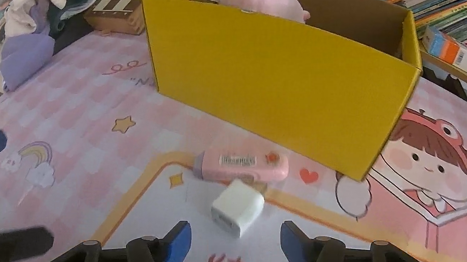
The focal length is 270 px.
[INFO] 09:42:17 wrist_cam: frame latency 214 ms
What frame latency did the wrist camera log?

214 ms

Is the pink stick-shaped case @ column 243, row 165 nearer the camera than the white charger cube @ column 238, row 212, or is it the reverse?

the white charger cube

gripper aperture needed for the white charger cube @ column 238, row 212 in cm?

3.0 centimetres

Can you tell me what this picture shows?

A gripper's dark and blue fingers reach in at the bottom of a table with a pink cartoon-print cover, where a small white block and a pink stick-shaped item lie in front of a large open box.

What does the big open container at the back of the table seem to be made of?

It looks like it's made of cardboard.

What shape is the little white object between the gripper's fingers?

Roughly a cube

